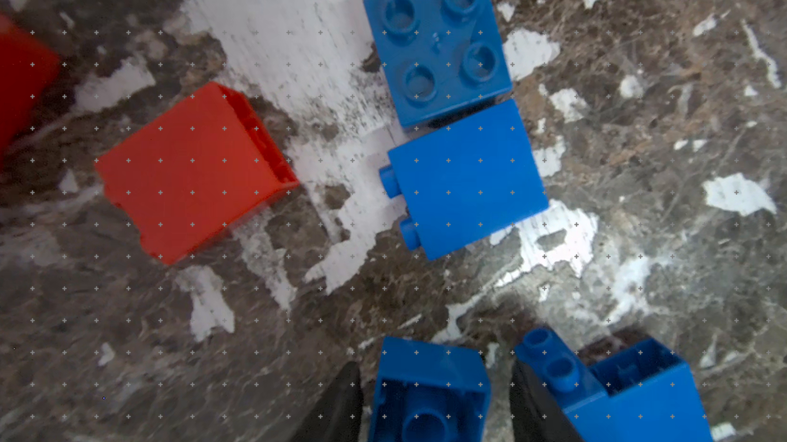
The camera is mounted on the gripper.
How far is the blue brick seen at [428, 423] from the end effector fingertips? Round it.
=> About 1 centimetre straight-line.
